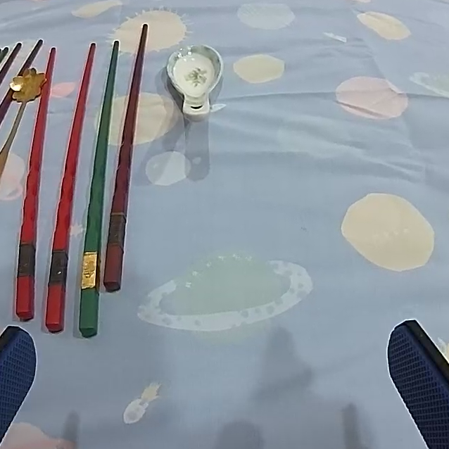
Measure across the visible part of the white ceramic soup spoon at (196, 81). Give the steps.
True size ≈ 3.7 cm
Opposite edges: (168, 85), (222, 78)
Size in the image = √((222 − 168)² + (85 − 78)²) = 54 px
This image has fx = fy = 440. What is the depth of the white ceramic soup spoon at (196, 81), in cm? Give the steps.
Depth = focal length × true size ÷ size in the image = 440 × 3.7 ÷ 54 = 30.1 cm
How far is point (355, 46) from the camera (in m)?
0.308
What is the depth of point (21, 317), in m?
0.180
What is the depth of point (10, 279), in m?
0.195
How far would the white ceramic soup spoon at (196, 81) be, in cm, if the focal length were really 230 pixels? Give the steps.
Depth = focal length × true size ÷ size in the image = 230 × 3.7 ÷ 54 = 15.8 cm
